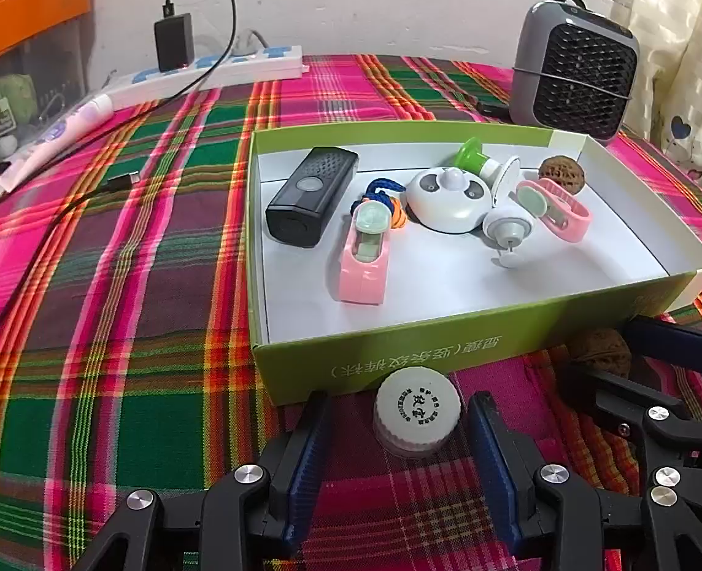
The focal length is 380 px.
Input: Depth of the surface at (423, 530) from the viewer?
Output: 3.9 in
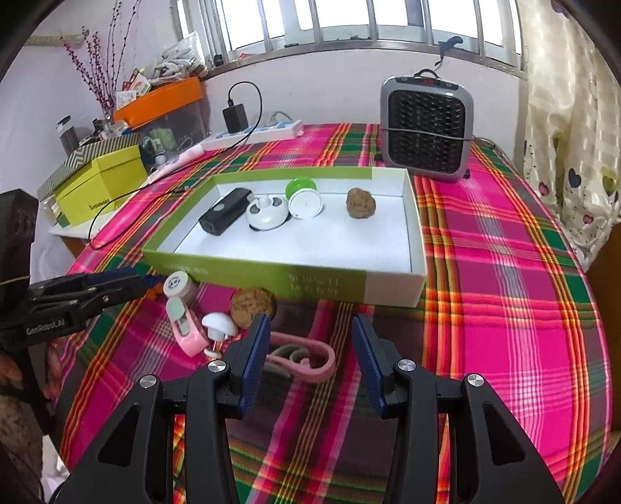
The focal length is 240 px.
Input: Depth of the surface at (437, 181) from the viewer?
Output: 10.4 in
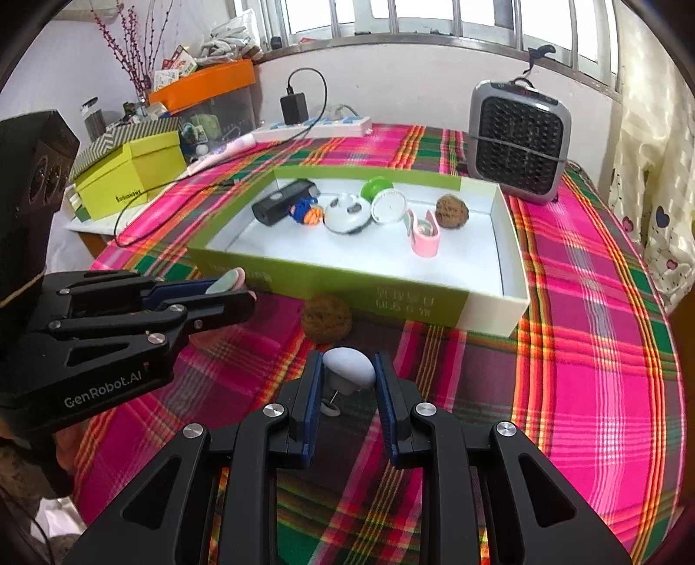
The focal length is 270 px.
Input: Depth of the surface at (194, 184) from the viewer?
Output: 14.9 in
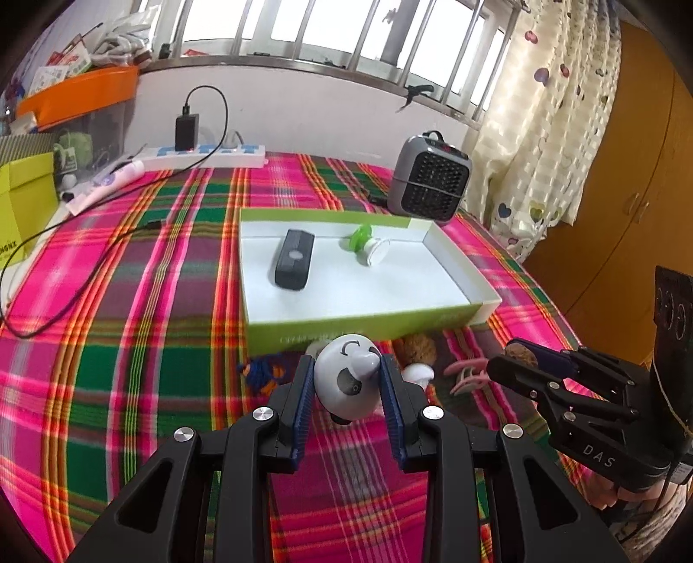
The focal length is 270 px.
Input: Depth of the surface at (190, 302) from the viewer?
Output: 7.4 in
